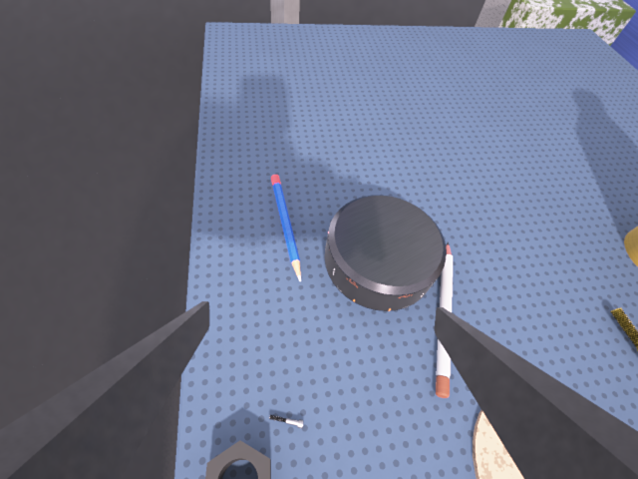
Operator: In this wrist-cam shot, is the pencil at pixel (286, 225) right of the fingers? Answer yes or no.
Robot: No.
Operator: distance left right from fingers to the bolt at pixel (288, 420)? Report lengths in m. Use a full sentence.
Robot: The side offset from the fingertips to the bolt at pixel (288, 420) works out to 0.019 m left.
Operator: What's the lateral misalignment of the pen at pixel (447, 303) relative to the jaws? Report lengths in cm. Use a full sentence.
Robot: With respect to the gripper tips, the lateral displacement of the pen at pixel (447, 303) is 9.0 cm right.
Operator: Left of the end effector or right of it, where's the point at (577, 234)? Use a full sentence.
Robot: In the photo, the point at (577, 234) is found to the right of the gripper.
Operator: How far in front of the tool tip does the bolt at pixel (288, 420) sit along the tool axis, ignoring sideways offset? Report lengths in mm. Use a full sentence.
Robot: Depth-wise, along the approach, the bolt at pixel (288, 420) lies in front of the fingers by 41 mm.
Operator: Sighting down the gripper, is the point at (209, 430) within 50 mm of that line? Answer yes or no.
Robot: No.
